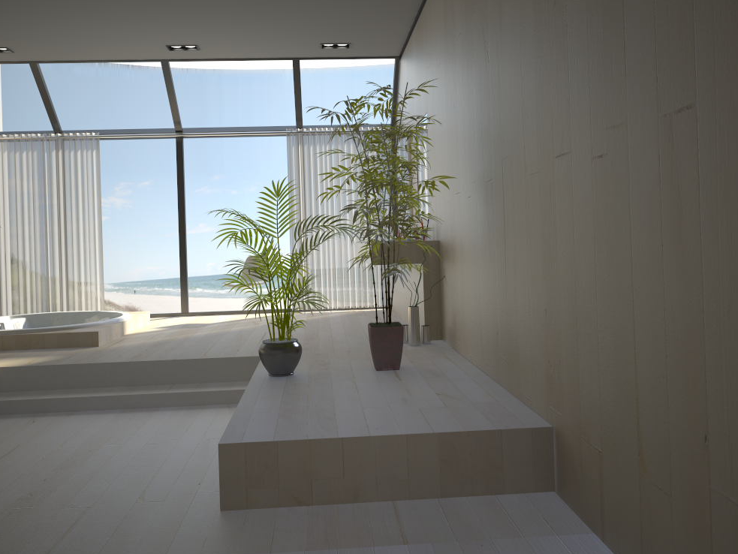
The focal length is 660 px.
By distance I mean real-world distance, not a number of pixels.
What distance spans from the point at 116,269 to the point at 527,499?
15757mm

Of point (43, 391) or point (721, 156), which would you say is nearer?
point (721, 156)

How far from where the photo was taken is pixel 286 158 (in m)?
17.8

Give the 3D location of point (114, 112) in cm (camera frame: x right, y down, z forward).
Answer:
(-645, -416, 1659)

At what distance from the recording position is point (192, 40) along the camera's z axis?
619 centimetres

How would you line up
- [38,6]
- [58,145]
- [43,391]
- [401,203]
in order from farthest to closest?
[58,145] > [38,6] > [43,391] > [401,203]

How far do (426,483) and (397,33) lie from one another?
15.4ft

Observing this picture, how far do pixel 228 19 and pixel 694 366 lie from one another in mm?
5083

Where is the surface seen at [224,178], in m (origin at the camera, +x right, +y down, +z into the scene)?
(-3.84, -2.63, 17.58)

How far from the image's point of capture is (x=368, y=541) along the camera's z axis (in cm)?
236

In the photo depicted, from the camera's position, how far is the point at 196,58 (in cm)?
680

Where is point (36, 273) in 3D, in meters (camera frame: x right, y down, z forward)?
(-3.68, -0.04, 7.34)

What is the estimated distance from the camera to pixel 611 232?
2.13 m

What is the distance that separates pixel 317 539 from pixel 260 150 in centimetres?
1612

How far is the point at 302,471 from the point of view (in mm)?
2684

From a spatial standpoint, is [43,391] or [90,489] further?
[43,391]

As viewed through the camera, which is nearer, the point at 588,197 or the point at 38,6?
the point at 588,197

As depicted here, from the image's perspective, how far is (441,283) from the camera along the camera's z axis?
16.9 ft

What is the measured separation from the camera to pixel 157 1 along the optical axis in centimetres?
518

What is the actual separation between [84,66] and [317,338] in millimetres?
13832

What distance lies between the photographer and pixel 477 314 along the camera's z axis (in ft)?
13.1

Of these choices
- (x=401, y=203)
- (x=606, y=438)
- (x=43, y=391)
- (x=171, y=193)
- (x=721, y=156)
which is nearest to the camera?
(x=721, y=156)

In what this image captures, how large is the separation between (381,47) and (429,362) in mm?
3750
